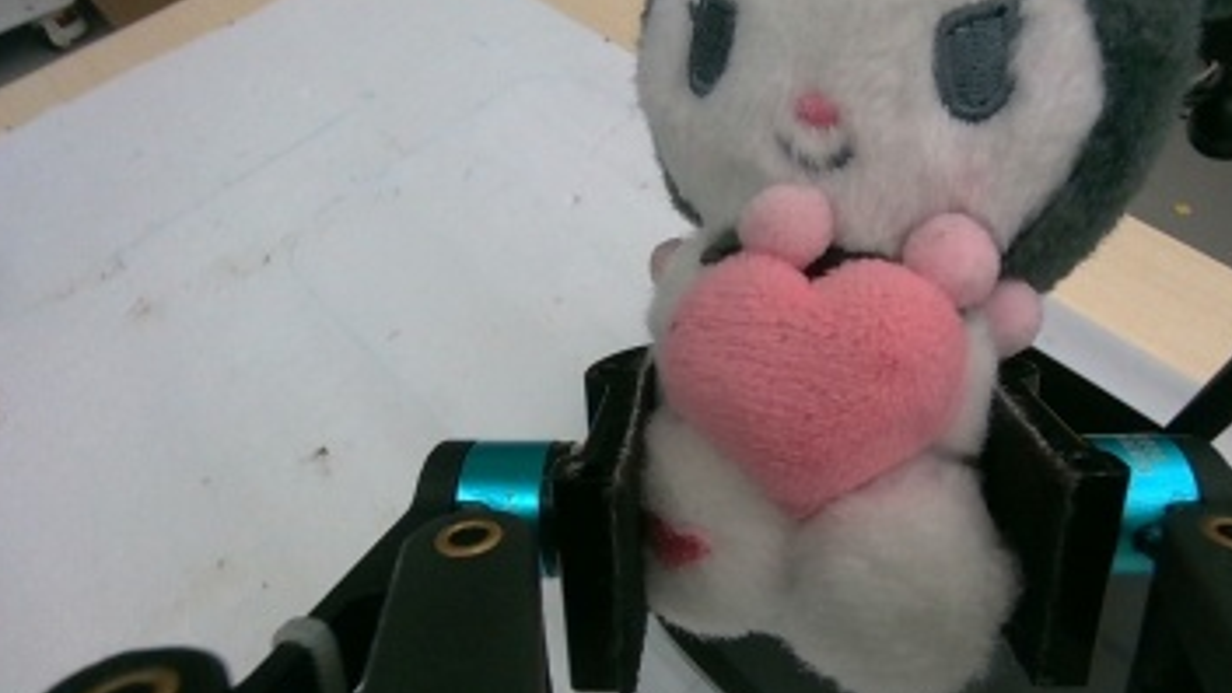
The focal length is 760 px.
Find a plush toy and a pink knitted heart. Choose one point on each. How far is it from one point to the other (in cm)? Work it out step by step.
Plush toy: pixel (855, 274), depth ≈ 7.4 cm
Pink knitted heart: pixel (810, 372), depth ≈ 7.2 cm
Offset across the image ≈ 1.1 cm
Depth offset = 7.4 - 7.2 = 0.2 cm
Distance = √(offset across the image² + depth offset²) = √(1.1² + 0.2²) = 1.1 cm
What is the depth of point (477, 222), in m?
0.353
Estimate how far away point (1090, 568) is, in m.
0.074
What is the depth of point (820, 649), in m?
0.082
